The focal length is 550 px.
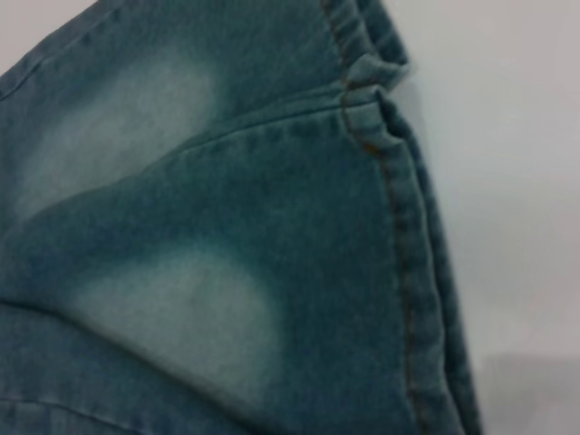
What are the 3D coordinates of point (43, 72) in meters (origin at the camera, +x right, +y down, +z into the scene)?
(-0.178, -0.103, 0.390)

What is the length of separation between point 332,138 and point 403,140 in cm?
3.3

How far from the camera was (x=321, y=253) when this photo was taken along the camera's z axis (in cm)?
24.1

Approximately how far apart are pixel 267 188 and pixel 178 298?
73 millimetres

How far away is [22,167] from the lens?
38.2 centimetres

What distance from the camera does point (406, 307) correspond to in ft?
0.715

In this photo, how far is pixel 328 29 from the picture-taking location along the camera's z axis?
266 mm

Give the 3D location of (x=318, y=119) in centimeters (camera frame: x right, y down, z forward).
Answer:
(1.0, -4.5, 24.7)

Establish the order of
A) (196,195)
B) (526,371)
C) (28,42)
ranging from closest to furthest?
(526,371) → (196,195) → (28,42)

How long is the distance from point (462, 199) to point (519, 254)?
30mm

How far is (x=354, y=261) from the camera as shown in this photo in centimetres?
23.2

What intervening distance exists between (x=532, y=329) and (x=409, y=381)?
0.049 meters

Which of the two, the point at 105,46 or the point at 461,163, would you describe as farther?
the point at 105,46

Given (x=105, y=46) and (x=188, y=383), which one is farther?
(x=105, y=46)

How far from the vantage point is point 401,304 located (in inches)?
8.62

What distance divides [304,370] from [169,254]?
0.314 feet

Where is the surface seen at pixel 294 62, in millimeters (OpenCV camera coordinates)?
(-1, -78, 273)

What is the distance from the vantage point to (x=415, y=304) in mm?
217

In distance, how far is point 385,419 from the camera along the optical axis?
21.4cm

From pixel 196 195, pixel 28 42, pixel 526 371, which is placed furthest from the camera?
pixel 28 42

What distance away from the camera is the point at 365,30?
25.4 centimetres

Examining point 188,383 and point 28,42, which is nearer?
point 188,383

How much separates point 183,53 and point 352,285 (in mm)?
176
